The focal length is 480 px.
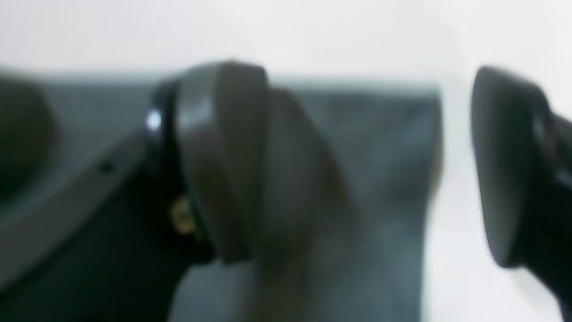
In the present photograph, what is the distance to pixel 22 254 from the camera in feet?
0.223

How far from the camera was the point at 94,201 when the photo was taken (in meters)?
0.077

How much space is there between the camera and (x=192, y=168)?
8.5 centimetres

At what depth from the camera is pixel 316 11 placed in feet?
0.363

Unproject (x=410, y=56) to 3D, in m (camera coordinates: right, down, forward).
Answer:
(0.029, -0.024, 0.107)

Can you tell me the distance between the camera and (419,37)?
0.347 ft

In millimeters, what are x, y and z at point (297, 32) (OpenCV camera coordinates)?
(3, -30, 113)

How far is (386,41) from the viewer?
0.354ft

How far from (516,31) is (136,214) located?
0.086 meters

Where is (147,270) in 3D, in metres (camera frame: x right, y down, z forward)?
(-0.022, 0.018, 0.085)

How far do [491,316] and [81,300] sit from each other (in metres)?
0.091

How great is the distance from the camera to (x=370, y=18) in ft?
0.354

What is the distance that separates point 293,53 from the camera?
0.373 feet

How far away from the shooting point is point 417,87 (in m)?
0.108
